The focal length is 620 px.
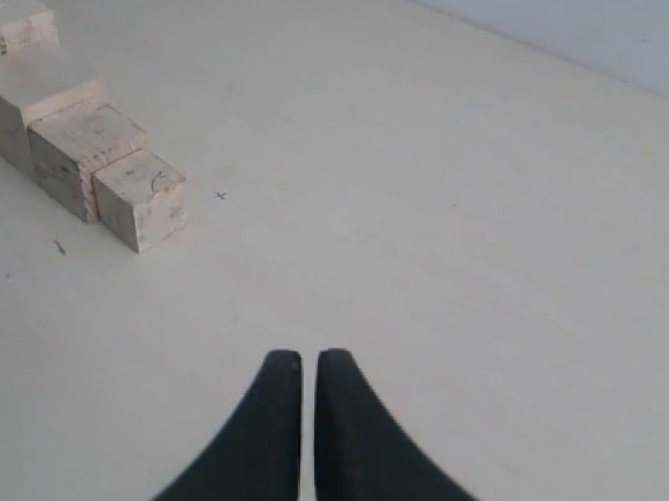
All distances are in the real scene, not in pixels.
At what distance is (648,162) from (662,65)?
131 mm

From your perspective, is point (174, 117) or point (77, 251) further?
point (174, 117)

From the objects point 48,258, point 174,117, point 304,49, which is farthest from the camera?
point 304,49

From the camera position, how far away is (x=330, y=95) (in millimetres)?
509

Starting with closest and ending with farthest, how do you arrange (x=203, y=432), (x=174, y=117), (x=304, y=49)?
(x=203, y=432) → (x=174, y=117) → (x=304, y=49)

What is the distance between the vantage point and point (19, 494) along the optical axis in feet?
0.898

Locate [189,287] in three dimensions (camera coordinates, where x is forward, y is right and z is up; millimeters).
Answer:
(359, -84, -22)

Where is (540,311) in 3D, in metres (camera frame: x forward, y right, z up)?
(0.388, 0.124, -0.037)

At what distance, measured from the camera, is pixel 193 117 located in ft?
1.520

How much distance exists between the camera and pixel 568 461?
32.5 centimetres

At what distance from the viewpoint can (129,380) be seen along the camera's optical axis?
12.45 inches

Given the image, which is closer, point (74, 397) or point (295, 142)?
point (74, 397)

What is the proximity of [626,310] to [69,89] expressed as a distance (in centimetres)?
37.2

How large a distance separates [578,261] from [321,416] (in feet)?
1.170

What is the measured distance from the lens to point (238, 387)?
0.323 meters

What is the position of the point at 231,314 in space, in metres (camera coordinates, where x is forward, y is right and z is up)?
(0.352, -0.058, -0.036)

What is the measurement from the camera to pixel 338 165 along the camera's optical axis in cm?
45.2

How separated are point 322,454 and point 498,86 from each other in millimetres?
508

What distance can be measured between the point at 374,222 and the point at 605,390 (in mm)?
166

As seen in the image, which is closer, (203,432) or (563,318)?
(203,432)

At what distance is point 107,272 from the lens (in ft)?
1.174

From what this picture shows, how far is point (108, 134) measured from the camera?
0.371 metres

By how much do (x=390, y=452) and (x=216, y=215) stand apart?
1.086 feet
